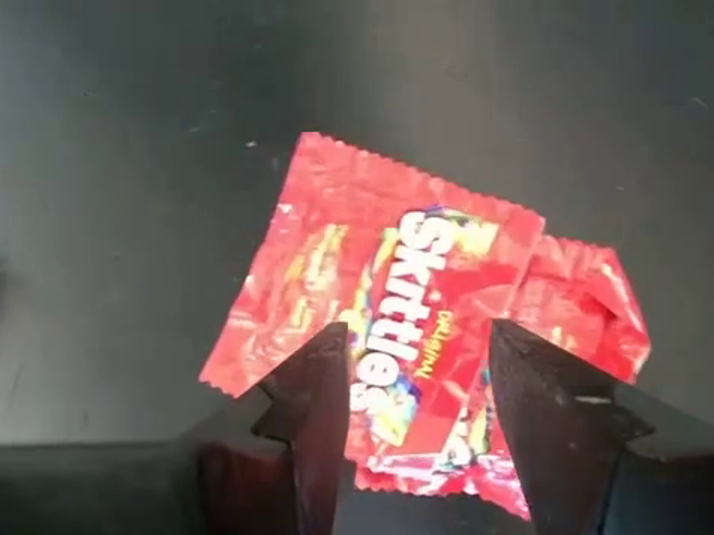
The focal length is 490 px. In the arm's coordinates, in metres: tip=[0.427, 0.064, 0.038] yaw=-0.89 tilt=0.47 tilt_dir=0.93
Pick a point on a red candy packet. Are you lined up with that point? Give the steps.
Red candy packet: pixel (576, 306)
Where the gripper would land: (420, 340)
Gap right in the image ≈ 0.043 m
Gap up in the image ≈ 0.010 m
Image right, in the arm's axes = (cos(yaw), sin(yaw)) = (cos(-0.89), sin(-0.89)) = (0.629, -0.777)
Image up, in the arm's axes = (-sin(yaw), cos(yaw)) = (0.777, 0.629)
Move = gap right × image right + gap up × image up = 0.043 × (0.629, -0.777) + 0.010 × (0.777, 0.629) = (0.035, -0.027) m
Target = tip + move = (0.427, 0.064) + (0.035, -0.027) = (0.462, 0.037) m
Length of the move = √(0.035² + (-0.027)²) = 0.044 m
Lined up (within 0.02 m)? 0.044 ≥ 0.02, so no
